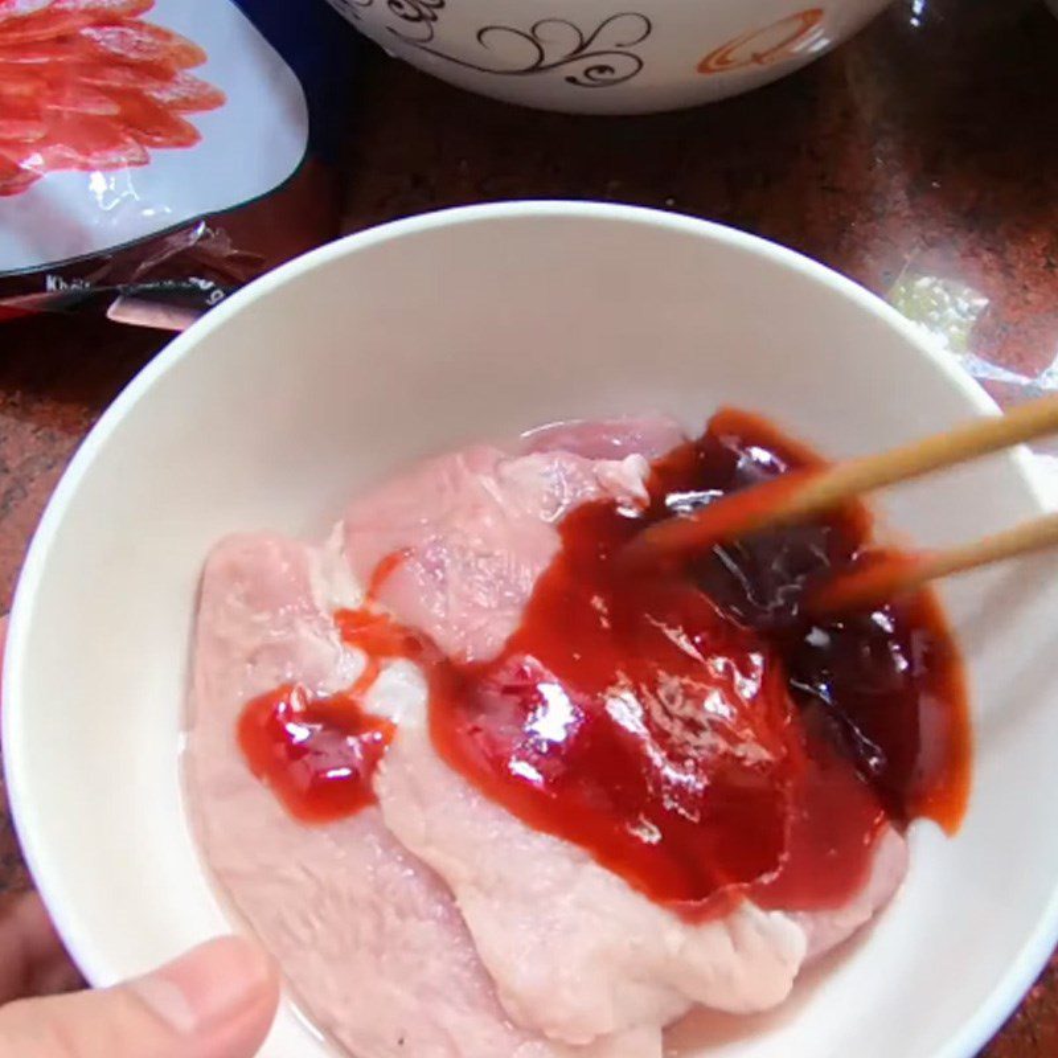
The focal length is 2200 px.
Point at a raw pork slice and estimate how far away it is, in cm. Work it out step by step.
Location: (488, 851)
Opposite edges: (425, 464), (663, 1025)
Size in pixels = √((663 − 425)² + (1025 − 464)²) = 609 px
Real size ≈ 9.7 cm
Depth = focal length × real size ÷ size in pixels = 2200 × 9.7 ÷ 609 = 35.0 cm
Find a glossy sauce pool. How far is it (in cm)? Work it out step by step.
Location: (693, 702)
Opposite edges: (249, 708), (963, 697)
Size in pixels = √((963 − 249)² + (708 − 697)²) = 714 px
Real size ≈ 11.7 cm
Depth = focal length × real size ÷ size in pixels = 2200 × 11.7 ÷ 714 = 36.1 cm
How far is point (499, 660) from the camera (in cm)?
36.3
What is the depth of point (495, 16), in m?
0.351
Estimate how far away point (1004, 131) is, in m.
0.422
